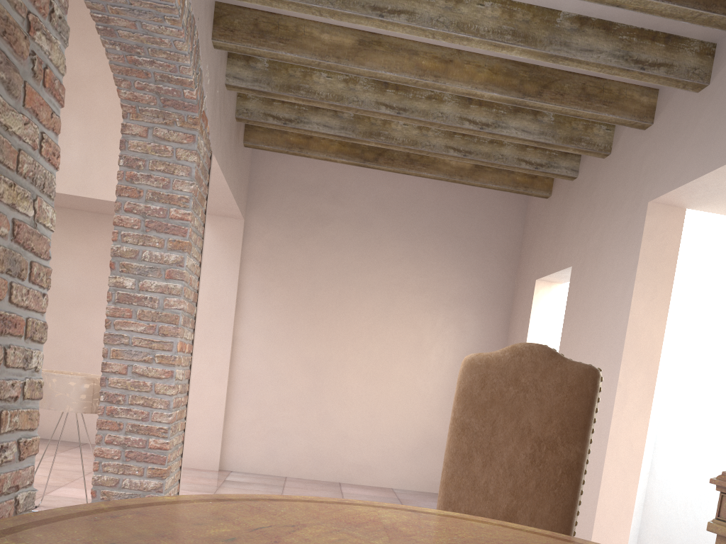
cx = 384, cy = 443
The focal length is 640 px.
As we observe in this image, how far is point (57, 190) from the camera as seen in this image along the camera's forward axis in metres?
5.49

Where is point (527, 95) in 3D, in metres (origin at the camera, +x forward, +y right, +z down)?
(3.64, 0.81, -1.97)

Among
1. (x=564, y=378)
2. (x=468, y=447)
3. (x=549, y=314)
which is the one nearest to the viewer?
(x=564, y=378)

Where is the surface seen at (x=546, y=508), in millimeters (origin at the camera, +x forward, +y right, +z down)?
(2025, 509, 204)

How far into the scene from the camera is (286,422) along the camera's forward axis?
594 cm

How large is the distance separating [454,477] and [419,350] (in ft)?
12.9

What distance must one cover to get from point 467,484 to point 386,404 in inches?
154

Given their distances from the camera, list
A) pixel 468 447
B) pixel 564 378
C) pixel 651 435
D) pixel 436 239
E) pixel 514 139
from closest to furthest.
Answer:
pixel 564 378 → pixel 468 447 → pixel 514 139 → pixel 436 239 → pixel 651 435

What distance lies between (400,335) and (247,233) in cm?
163

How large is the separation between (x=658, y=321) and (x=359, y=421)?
2.94 metres

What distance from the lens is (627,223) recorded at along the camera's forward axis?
3.91 metres

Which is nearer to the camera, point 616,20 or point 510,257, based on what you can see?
point 616,20

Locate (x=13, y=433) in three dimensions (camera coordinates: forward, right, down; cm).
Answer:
(165, -95, -3)

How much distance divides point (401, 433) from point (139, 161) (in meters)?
3.36

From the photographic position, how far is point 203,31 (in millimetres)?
3218

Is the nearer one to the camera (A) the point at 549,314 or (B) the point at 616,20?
(B) the point at 616,20

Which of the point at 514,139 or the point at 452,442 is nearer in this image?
the point at 452,442

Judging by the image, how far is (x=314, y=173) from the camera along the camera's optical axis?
18.7ft

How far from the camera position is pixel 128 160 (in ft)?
11.1

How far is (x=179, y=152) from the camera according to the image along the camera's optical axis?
340cm

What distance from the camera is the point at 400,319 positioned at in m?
5.95

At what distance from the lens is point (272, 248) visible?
5.74 metres

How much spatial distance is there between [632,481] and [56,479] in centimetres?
396
